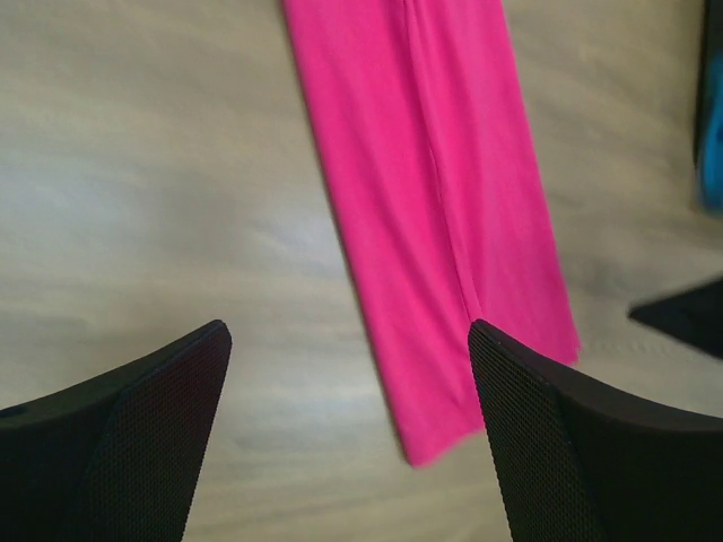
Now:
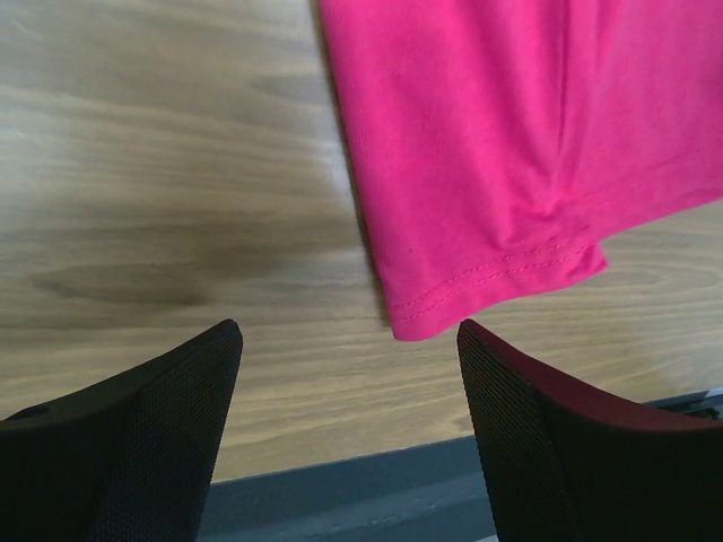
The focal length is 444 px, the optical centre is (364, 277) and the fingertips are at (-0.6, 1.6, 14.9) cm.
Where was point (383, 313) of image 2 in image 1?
[404, 454]
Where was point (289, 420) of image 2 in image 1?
out of view
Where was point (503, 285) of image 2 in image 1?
[464, 425]
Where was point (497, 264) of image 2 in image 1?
[459, 414]
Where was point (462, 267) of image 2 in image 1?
[441, 417]
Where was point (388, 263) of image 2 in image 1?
[403, 420]
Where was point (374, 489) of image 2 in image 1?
out of view
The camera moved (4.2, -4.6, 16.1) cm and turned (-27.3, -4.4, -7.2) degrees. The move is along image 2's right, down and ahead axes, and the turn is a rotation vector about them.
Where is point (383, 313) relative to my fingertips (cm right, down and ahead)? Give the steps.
Same point in image 1: (404, 454)
Lens distortion: small
With the camera's turn undone = (404, 454) rotated by (27.3, 4.4, 7.2) degrees = (427, 240)
Shift in y = 240 − 313 = -73 px
Pixels from centre = 240 − 277 = -37 px
Depth = (focal length × move down − pixels from centre × move ahead) / shift = (444 × (-4.6) − (-37) × 16.1) / (-73) = (-2042.4 − (-595.7)) / (-73) = -1446.7 / (-73) = 19.8 cm
Right of the camera = (x − centre x) × depth / focal length = (383 − 364) × 19.8 / 444 = 0.8 cm
Down from the camera = (y − centre y) × depth / focal length = (313 − 277) × 19.8 / 444 = 1.6 cm
From the fingertips = (right, down, depth) − fingertips = (0.8, 1.6, 19.8) − (-0.6, 1.6, 14.9) = (1.4, 0.0, 4.9) cm
Between the fingers? no
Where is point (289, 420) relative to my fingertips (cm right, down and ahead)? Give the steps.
Same point in image 1: out of view, so can't triangulate
Depth ≈ 21.2 cm
Right of the camera = (x − centre x) × depth / focal length = (289 − 364) × 21.2 / 444 = -3.6 cm
Down from the camera = (y − centre y) × depth / focal length = (420 − 277) × 21.2 / 444 = 6.8 cm
From the fingertips = (right, down, depth) − fingertips = (-3.6, 6.8, 21.2) − (-0.6, 1.6, 14.9) = (-3.0, 5.2, 6.3) cm
Between the fingers? no
